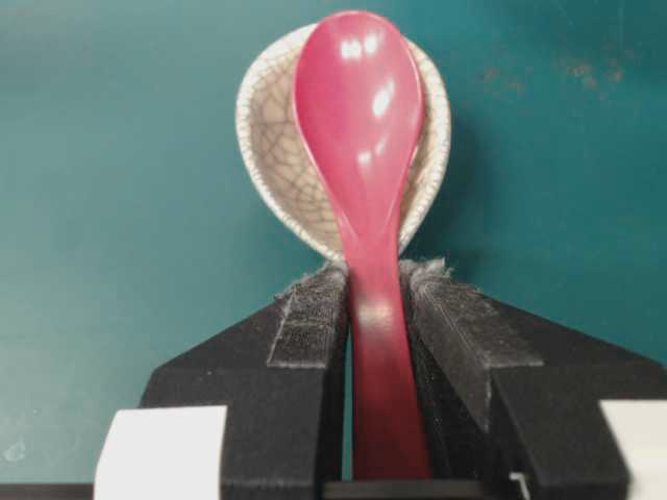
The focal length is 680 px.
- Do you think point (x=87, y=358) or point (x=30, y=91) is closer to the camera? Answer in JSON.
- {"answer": "point (x=87, y=358)"}
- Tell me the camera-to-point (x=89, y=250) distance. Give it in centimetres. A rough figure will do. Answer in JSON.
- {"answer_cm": 21}
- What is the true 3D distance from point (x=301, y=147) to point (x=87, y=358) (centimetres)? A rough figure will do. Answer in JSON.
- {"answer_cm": 9}
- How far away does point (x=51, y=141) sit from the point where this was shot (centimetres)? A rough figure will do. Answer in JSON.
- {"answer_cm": 24}
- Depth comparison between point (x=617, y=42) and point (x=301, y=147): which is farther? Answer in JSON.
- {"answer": "point (x=617, y=42)"}
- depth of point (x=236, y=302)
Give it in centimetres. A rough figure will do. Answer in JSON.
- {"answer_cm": 20}
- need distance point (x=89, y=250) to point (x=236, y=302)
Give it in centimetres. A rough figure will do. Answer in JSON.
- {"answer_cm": 5}
